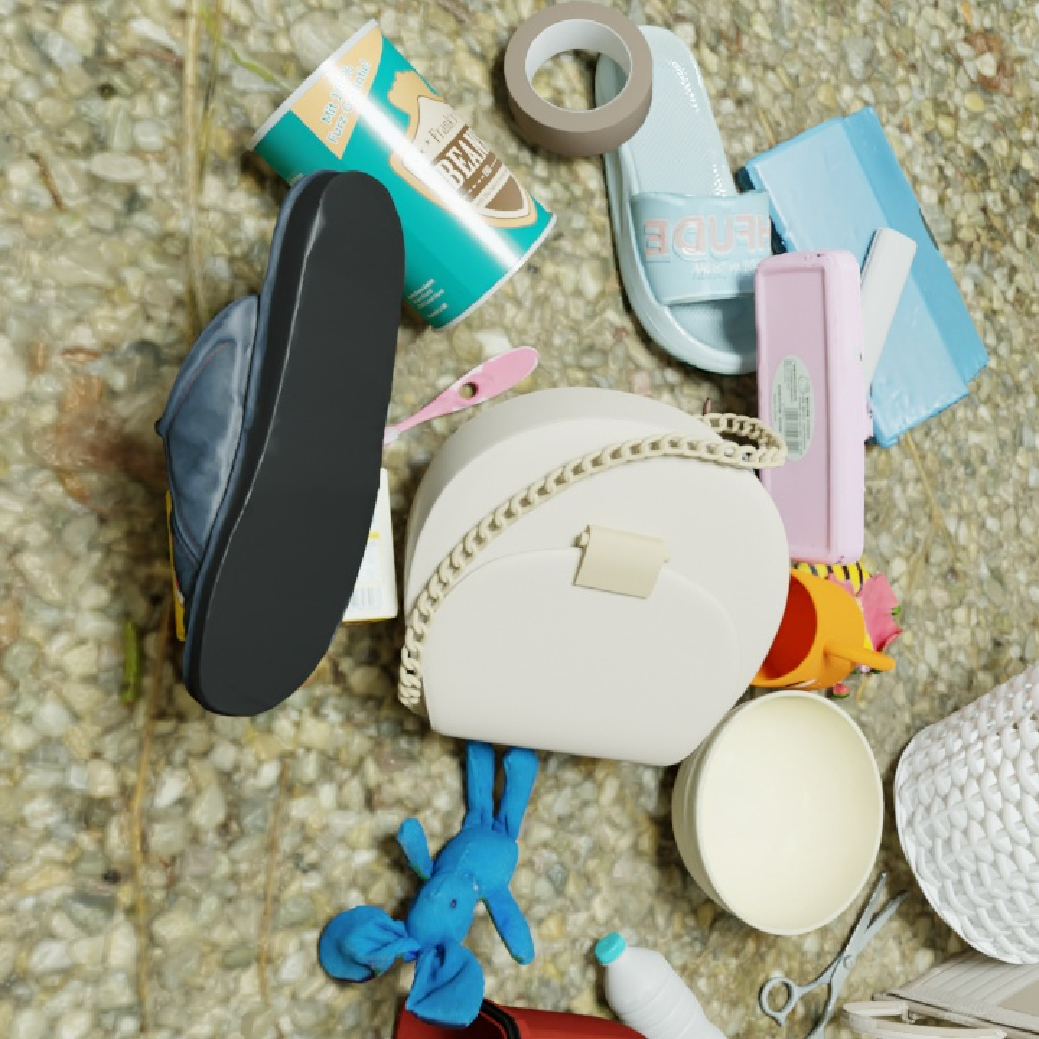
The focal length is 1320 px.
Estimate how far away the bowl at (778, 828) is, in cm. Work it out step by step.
Edges: (778, 690), (778, 936)
True size ≈ 15.9 cm
Apparent size = 936 - 690 = 246 px
Depth = focal length × true size / apparent size = 1320 × 15.9 / 246 = 85.3 cm
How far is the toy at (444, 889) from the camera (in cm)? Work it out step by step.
Edges: (530, 749), (360, 981)
True size ≈ 16.0 cm
Apparent size = √((530 - 360)² + (981 - 749)²) = 288 px
Depth = focal length × true size / apparent size = 1320 × 16.0 / 288 = 73.3 cm
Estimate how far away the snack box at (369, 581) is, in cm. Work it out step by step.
Edges: (168, 555), (393, 533)
True size ≈ 12.1 cm
Apparent size = √((393 - 168)² + (555 - 533)²) = 226 px
Depth = focal length × true size / apparent size = 1320 × 12.1 / 226 = 70.7 cm
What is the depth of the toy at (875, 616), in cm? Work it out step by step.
Edges: (805, 562), (841, 699)
True size ≈ 10.1 cm
Apparent size = √((841 - 805)² + (699 - 562)²) = 142 px
Depth = focal length × true size / apparent size = 1320 × 10.1 / 142 = 93.9 cm
